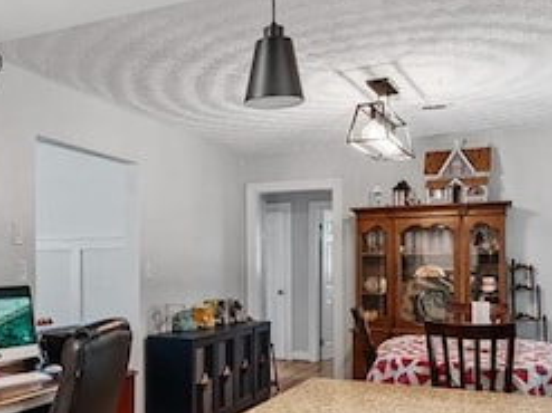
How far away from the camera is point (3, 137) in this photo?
3.46m

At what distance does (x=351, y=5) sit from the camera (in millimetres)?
3186

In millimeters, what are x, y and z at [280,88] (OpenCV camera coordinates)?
(-3, -330, 2036)

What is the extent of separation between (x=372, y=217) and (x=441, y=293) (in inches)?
33.0

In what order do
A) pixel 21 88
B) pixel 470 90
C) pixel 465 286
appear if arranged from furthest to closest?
pixel 465 286
pixel 470 90
pixel 21 88

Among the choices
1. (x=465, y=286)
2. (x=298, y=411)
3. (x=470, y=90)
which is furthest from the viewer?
(x=465, y=286)

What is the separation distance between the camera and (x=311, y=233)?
9049 millimetres

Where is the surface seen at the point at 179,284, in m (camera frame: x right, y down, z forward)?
(-0.80, 0.64, 5.61)

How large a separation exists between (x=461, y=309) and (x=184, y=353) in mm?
2112

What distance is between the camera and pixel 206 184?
6245 mm

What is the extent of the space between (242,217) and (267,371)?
5.16 ft

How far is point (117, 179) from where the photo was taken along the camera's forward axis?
5.06m

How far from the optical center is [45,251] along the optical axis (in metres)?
5.34

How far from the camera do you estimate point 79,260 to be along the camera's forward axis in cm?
536

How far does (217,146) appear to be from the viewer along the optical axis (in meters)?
6.50

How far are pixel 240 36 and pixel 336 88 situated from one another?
116 centimetres

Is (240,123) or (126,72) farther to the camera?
(240,123)

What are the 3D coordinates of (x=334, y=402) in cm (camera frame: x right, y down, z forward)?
(15, 56, 200)

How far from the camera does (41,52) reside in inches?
135

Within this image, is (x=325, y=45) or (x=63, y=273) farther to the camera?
(x=63, y=273)

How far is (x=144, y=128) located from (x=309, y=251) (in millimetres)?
4317

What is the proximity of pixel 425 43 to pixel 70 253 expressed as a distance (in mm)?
3103

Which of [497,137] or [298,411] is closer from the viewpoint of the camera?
[298,411]
